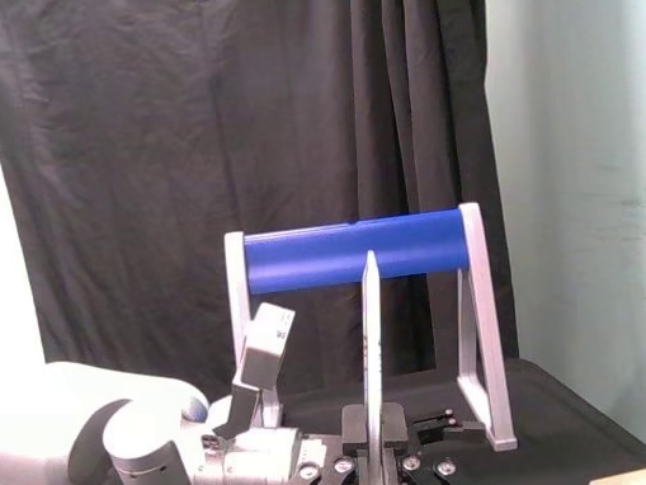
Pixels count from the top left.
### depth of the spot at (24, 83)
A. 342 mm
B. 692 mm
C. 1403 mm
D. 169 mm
C.

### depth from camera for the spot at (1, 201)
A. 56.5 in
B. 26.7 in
A.

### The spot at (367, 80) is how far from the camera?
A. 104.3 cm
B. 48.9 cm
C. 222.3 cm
A.

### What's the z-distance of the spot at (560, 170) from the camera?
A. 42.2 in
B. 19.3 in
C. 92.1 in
A.

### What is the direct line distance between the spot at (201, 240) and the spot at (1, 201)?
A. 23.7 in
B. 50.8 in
A.

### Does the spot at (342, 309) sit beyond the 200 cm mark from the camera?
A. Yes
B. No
B.

